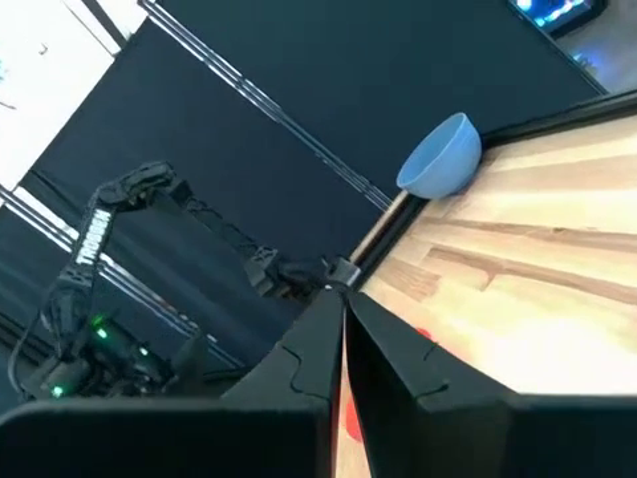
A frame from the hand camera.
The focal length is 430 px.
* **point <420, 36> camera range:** 174.9 centimetres
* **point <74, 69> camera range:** 199.2 centimetres
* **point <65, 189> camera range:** 165.7 centimetres
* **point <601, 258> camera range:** 36.0 centimetres
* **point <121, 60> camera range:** 163.2 centimetres
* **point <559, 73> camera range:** 184.0 centimetres
